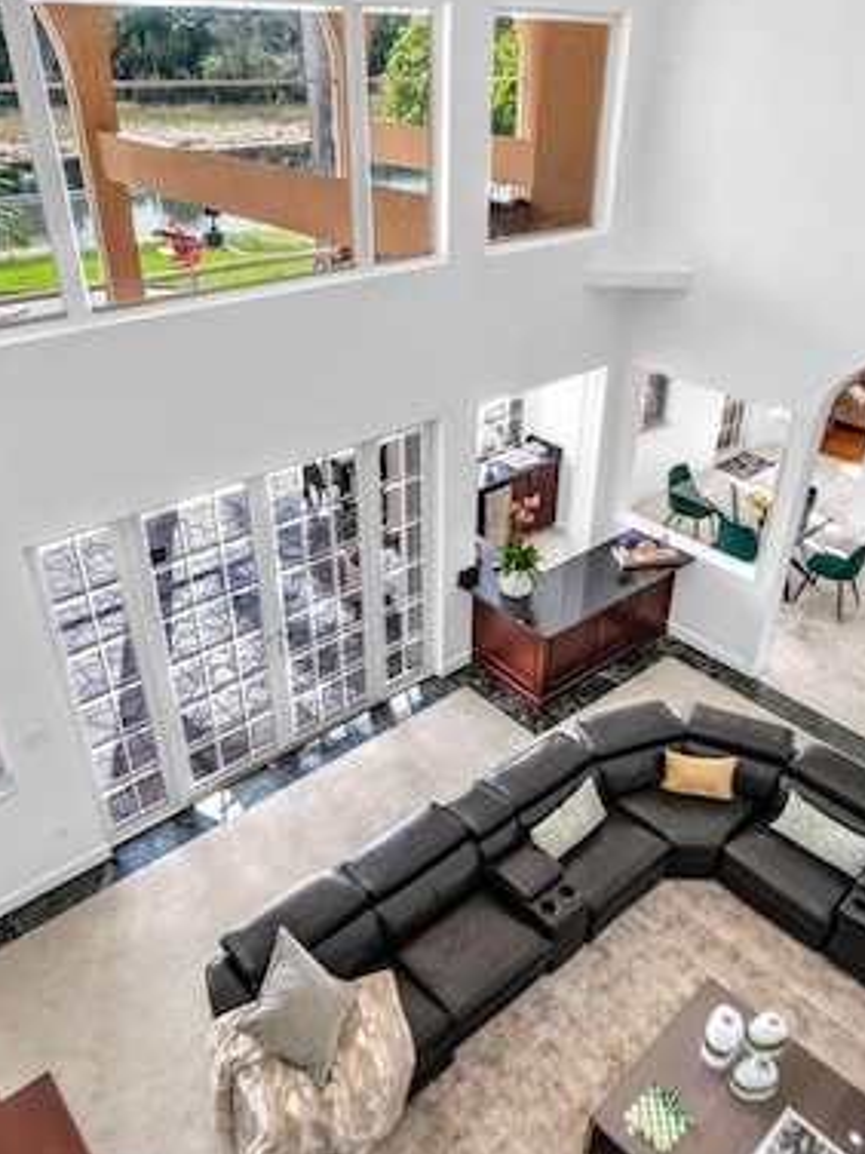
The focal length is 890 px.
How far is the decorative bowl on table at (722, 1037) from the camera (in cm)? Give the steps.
Edge pixels: (731, 1004), (715, 1071)
Actual span: about 34.6 cm
Apparent span = sqrt((731 - 715)^2 + (1071 - 1004)^2) = 69 px
Distance = focal length * actual span / apparent span = 890 * 34.6 / 69 = 446.3 cm
